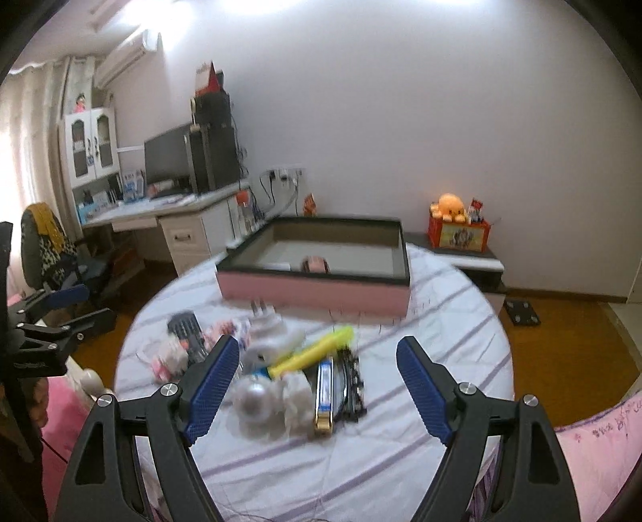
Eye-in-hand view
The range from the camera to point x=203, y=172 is 114 centimetres.
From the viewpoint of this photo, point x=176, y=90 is 121 centimetres away.
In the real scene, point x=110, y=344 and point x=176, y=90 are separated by 185 centimetres, point to point.
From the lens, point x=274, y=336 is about 24 centimetres away.
